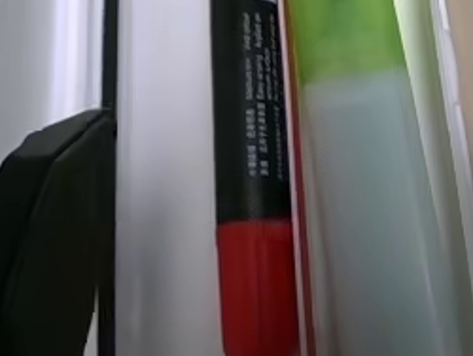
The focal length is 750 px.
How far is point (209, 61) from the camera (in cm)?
19.0
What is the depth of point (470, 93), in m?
0.18
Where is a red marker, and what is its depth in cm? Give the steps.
Pixel: (252, 139)
Edge pixels: (215, 127), (284, 124)
Apparent size = √((284 − 215)² + (127 − 124)²) = 69 px
True size ≈ 1.6 cm
Depth = focal length × true size / apparent size = 750 × 1.6 / 69 = 17.4 cm
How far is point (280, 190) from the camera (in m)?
0.17
